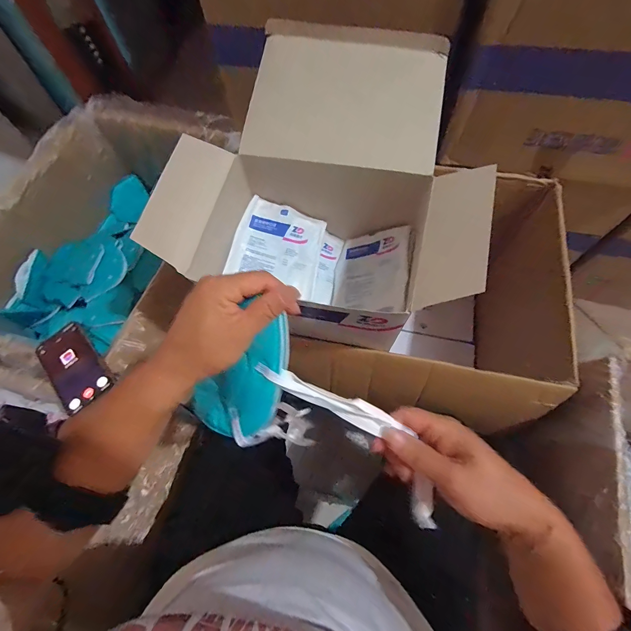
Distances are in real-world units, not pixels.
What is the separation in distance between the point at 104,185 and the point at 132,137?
0.494ft

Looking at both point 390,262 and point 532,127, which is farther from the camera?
point 532,127

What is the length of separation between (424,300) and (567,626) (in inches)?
10.09

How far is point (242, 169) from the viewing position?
45.3 centimetres

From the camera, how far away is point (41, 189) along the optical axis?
0.733m

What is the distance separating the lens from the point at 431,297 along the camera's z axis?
0.338 m

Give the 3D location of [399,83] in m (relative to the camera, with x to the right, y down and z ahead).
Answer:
(0.119, -0.327, 0.452)

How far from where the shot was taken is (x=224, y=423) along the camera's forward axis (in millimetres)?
271

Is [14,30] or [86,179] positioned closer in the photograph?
[86,179]

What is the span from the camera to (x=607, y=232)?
0.725 m

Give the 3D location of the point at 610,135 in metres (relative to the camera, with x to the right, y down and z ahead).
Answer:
(0.493, -0.300, 0.535)

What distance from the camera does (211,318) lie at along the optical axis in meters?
0.224

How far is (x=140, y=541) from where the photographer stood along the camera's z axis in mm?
490

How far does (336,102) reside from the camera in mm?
461

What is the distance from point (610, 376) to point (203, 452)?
2.106ft

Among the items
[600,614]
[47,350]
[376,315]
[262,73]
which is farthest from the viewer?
[47,350]

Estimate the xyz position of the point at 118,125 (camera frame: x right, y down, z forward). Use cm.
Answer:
(-50.3, -48.5, 81.7)

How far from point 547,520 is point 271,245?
0.441 m

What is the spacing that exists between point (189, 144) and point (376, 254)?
30.7cm

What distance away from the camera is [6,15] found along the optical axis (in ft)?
3.610

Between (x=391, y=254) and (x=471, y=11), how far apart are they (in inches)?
14.00

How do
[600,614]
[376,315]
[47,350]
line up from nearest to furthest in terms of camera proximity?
1. [600,614]
2. [376,315]
3. [47,350]

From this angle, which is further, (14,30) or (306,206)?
(14,30)
